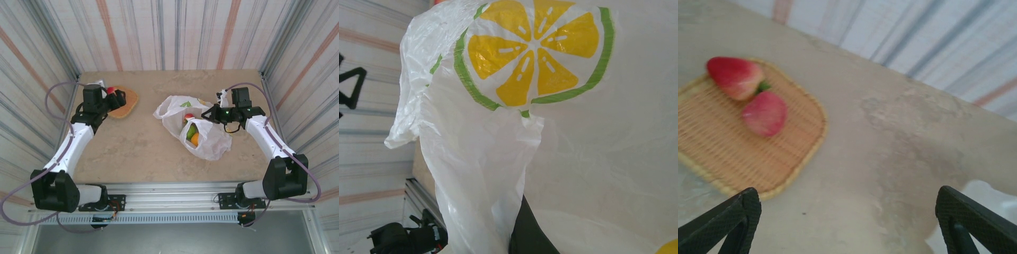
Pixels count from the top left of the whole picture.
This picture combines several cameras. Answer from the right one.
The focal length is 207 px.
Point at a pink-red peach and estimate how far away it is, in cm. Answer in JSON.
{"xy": [764, 112], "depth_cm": 27.5}
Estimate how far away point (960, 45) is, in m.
0.47
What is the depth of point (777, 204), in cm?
28.7
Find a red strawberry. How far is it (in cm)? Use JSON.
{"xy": [733, 77], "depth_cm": 28.1}
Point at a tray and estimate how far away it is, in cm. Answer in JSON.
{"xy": [762, 164], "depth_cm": 29.0}
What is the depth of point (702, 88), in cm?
29.4
